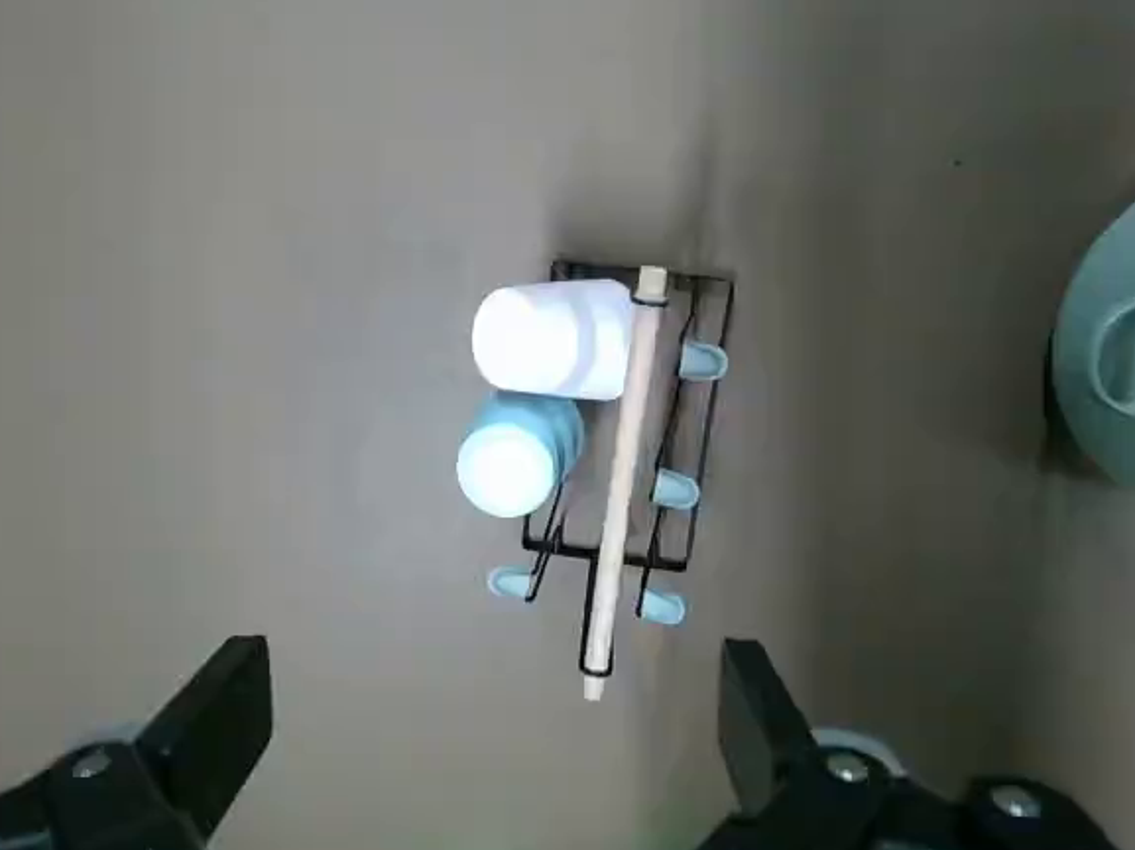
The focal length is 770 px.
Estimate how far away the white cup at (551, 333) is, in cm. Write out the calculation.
Physical size ≈ 6.5 cm
Opposite edges: (548, 393), (555, 281)
Size in the image = √((555 − 548)² + (393 − 281)²) = 112 px
Depth = focal length × physical size ÷ size in the image = 770 × 6.5 ÷ 112 = 44.7 cm
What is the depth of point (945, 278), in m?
0.54
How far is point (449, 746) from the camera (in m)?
0.66
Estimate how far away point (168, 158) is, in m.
0.57
